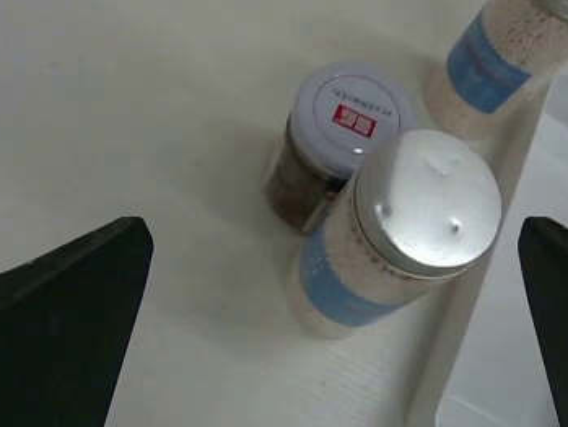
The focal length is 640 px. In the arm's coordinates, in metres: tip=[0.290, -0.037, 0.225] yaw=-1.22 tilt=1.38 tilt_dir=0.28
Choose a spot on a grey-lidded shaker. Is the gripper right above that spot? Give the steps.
Grey-lidded shaker: pixel (394, 238)
Spot straight below the gripper: (210, 378)
Error right in the picture: about 0.043 m
Error up in the picture: about 0.027 m
Picture right, in the arm's axes = (cos(yaw), sin(yaw)) = (cos(-1.22), sin(-1.22)) = (0.344, -0.939)
Picture up, in the arm's axes = (-sin(yaw), cos(yaw)) = (0.939, 0.344)
Move = error right * picture right + error up * picture up = 0.043 * (0.344, -0.939) + 0.027 * (0.939, 0.344) = (0.040, -0.031) m
New position = tip + move = (0.290, -0.037) + (0.040, -0.031) = (0.330, -0.068) m
Length of the move = sqrt(0.040^2 + (-0.031)^2) = 0.051 m
Lined up (within 0.02 m)? 0.051 >= 0.02, so no
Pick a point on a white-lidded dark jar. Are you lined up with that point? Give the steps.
White-lidded dark jar: pixel (332, 140)
Spot straight below the gripper: (210, 378)
Error right in the picture: about 0.036 m
Error up in the picture: about 0.095 m
Picture right, in the arm's axes = (cos(yaw), sin(yaw)) = (cos(-1.22), sin(-1.22)) = (0.344, -0.939)
Picture up, in the arm's axes = (-sin(yaw), cos(yaw)) = (0.939, 0.344)
Move = error right * picture right + error up * picture up = 0.036 * (0.344, -0.939) + 0.095 * (0.939, 0.344) = (0.102, -0.001) m
New position = tip + move = (0.290, -0.037) + (0.102, -0.001) = (0.392, -0.038) m
Length of the move = sqrt(0.102^2 + (-0.001)^2) = 0.102 m
Lined up (within 0.02 m)? 0.102 >= 0.02, so no
